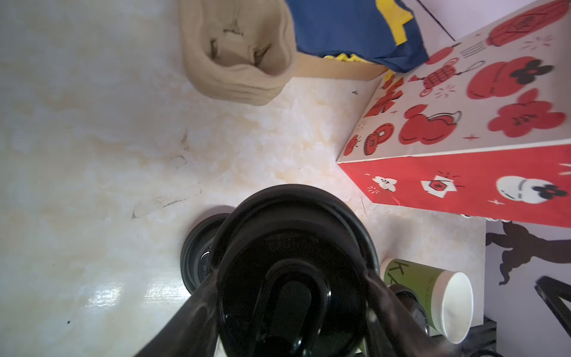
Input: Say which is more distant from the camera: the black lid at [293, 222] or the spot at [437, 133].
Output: The spot at [437, 133] is deeper.
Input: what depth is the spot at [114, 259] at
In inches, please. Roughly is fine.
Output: 8 inches, roughly.
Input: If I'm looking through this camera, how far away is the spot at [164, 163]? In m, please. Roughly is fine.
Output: The spot at [164, 163] sits about 0.22 meters away.
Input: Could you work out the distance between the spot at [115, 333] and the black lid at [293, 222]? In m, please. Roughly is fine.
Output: Looks like 0.24 meters.
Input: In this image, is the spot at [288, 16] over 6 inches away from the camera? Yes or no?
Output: yes
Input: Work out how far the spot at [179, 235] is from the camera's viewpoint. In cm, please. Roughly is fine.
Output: The depth is 22 centimeters.
